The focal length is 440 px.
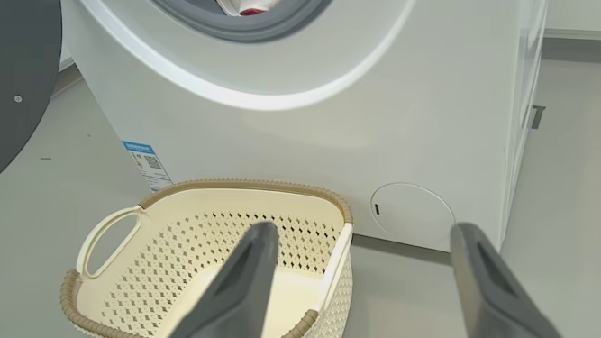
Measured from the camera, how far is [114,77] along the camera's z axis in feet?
2.10

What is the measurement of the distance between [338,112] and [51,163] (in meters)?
0.81

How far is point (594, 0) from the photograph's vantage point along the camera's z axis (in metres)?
0.88

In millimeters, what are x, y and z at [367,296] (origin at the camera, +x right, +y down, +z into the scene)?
(88, 169, 579)

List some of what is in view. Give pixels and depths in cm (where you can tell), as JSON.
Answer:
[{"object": "grey rubber ring", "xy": [260, 31]}, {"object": "white washing machine", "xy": [329, 123], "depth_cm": 52.8}]

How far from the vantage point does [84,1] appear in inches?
23.19

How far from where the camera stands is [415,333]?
0.52m

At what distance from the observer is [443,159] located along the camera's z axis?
1.614 ft

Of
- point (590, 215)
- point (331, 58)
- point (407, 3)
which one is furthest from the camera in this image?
point (590, 215)

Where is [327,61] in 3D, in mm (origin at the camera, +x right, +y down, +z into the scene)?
(30, -113, 497)

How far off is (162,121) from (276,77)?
7.73 inches

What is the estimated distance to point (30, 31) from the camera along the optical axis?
53.0 centimetres

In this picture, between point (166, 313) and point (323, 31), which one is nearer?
point (323, 31)

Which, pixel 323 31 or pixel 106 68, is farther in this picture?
pixel 106 68

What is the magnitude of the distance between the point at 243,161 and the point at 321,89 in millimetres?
171

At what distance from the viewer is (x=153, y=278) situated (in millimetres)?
570

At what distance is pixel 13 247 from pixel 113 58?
0.44 meters

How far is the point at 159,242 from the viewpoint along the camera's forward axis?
0.58 m
